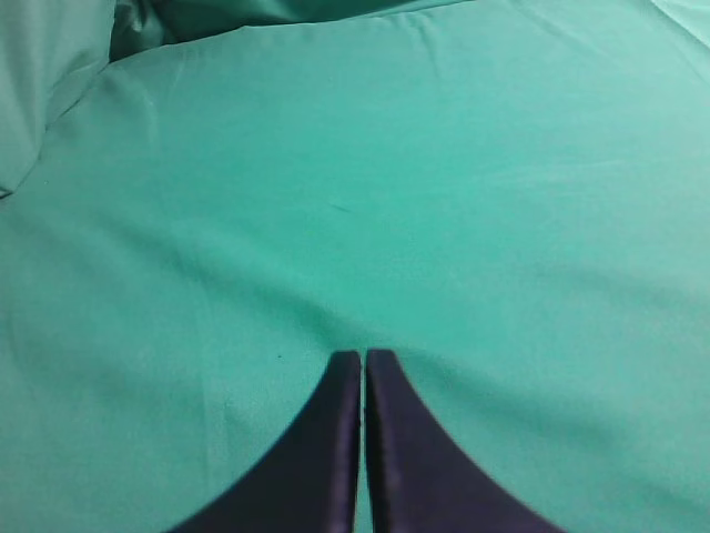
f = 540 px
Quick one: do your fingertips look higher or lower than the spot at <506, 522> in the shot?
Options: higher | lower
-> higher
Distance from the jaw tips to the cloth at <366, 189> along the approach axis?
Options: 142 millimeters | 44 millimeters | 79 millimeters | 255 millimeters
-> 255 millimeters
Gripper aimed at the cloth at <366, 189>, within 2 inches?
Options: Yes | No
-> Yes
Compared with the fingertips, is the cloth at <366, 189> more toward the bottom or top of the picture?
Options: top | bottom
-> top
